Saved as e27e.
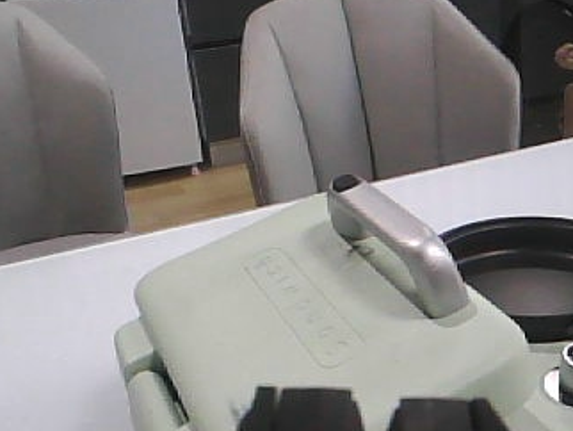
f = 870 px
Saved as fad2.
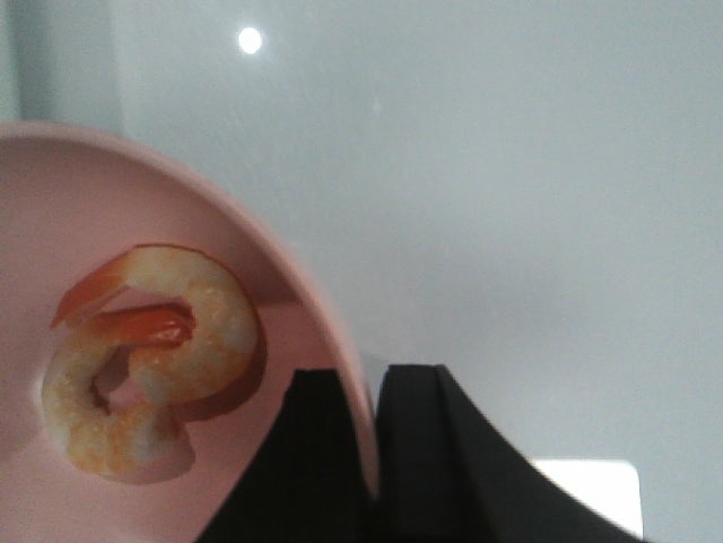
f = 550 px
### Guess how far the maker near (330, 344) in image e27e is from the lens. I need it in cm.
About 45.5 centimeters.

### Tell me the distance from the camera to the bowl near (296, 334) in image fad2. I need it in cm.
About 14.7 centimeters.

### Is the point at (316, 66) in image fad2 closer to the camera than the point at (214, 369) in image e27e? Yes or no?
Yes.

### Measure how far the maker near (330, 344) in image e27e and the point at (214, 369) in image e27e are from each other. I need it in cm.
About 6.5 centimeters.

